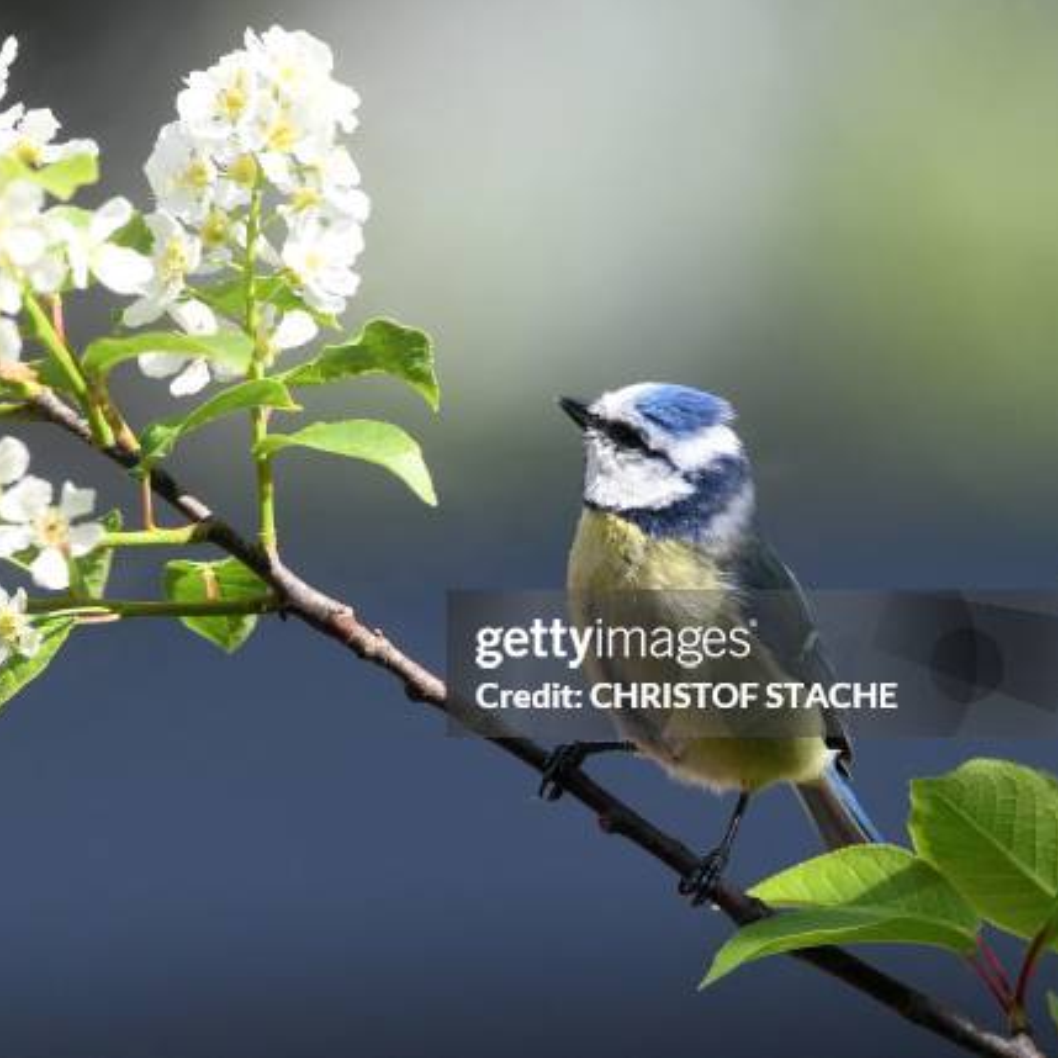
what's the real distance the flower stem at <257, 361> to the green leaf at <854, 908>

12.8 centimetres

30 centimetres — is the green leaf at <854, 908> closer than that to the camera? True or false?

False

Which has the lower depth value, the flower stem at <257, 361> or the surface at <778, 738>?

The flower stem at <257, 361>

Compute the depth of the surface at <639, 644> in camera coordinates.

65.9 centimetres

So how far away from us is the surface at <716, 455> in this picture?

66.4 centimetres

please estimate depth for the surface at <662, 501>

66.9 centimetres

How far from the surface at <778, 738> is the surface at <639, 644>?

3.7 centimetres

